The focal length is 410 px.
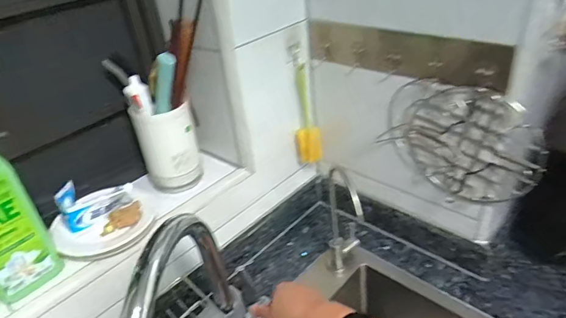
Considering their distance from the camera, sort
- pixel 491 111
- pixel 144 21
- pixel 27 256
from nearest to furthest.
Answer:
1. pixel 27 256
2. pixel 491 111
3. pixel 144 21

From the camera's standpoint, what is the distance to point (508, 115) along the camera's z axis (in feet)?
1.933

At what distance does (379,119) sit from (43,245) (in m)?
0.565

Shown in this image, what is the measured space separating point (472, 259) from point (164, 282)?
0.537m

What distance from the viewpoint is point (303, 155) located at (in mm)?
836

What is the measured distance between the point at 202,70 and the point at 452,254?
56.2cm

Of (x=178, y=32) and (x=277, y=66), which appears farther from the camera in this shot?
(x=277, y=66)

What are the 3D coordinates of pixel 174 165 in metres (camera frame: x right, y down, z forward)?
(-0.177, 0.010, 0.671)

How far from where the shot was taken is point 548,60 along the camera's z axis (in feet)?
2.172

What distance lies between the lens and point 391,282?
2.506 feet

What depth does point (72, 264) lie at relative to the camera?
1.942 feet

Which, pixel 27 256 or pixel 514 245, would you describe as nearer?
pixel 27 256

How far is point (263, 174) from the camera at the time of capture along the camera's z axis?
0.825 meters

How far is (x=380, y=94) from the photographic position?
719 millimetres

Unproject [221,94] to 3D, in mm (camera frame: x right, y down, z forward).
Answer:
(-105, -110, 703)

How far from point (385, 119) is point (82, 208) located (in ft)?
1.699

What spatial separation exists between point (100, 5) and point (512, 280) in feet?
2.691

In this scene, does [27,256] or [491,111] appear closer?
[27,256]

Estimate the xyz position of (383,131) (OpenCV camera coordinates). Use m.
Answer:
(0.185, -0.051, 0.756)

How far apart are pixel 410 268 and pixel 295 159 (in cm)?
30.4

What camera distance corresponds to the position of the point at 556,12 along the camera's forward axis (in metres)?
0.579

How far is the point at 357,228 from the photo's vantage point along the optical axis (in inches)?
34.36

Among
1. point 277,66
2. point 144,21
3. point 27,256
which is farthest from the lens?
point 277,66
